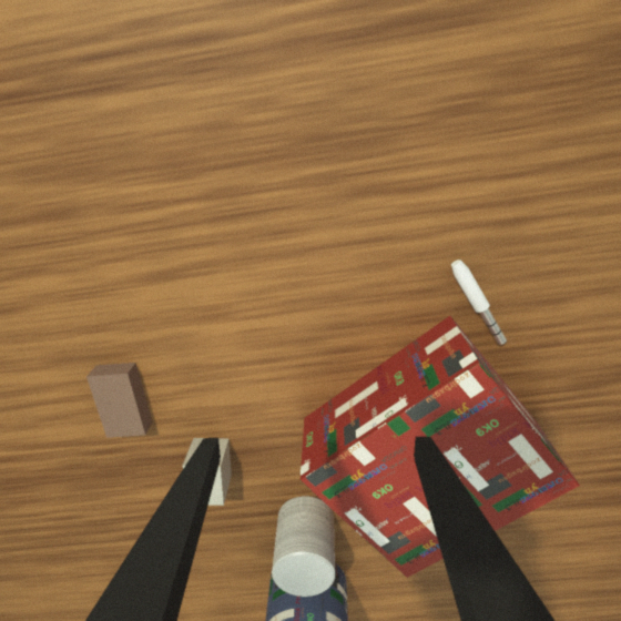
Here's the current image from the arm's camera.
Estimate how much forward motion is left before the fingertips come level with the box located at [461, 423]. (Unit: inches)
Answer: About 4.0 in.
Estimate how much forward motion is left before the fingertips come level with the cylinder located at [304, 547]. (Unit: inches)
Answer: About 4.8 in.
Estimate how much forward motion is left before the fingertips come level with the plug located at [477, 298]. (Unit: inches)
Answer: About 6.1 in.
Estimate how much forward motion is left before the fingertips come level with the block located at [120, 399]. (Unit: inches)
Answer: About 6.1 in.
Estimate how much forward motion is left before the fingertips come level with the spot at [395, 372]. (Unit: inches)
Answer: About 5.7 in.
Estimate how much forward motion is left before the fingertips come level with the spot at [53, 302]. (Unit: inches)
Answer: About 6.7 in.
